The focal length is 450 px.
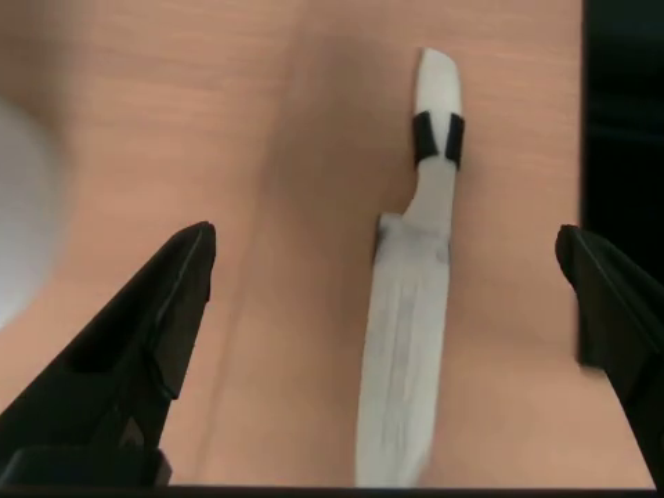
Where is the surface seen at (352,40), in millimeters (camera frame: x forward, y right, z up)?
(335, 15, 155)

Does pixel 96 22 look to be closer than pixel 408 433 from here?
No

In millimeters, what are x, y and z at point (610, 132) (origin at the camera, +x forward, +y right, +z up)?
(294, 189, 79)

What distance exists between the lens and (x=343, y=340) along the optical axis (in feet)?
0.862

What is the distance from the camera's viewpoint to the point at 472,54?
325 mm

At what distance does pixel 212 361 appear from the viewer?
0.863ft

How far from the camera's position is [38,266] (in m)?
0.276

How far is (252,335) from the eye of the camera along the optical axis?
26.7 cm

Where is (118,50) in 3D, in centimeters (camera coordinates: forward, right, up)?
(33.8, -15.7, 14.6)

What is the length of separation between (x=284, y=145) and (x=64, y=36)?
0.193 metres

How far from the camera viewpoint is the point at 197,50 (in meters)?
0.336

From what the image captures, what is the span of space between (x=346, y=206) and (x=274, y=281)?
6.6cm

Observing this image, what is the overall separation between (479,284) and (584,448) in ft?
0.345

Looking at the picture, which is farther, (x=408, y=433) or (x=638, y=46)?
(x=638, y=46)

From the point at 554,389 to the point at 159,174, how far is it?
0.277 metres

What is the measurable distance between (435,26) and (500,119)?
9.2cm

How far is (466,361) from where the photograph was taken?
255 mm

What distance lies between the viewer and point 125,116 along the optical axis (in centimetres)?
31.9

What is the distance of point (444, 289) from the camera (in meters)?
0.256

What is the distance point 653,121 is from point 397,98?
0.176 meters
